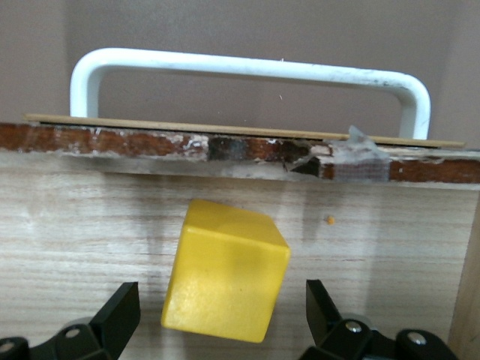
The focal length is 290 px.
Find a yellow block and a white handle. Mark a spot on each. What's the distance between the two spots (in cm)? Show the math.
Yellow block: at (232, 258), depth ≈ 12.6 cm
White handle: at (99, 61), depth ≈ 12.3 cm
Difference in the image plane ≈ 10.2 cm
Depth difference = 12.6 - 12.3 = 0.3 cm
Distance = √(difference in the image plane² + depth difference²) = √(10.2² + 0.3²) = 10.2 cm
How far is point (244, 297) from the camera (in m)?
0.130
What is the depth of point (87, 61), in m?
0.123
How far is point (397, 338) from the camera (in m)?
0.101
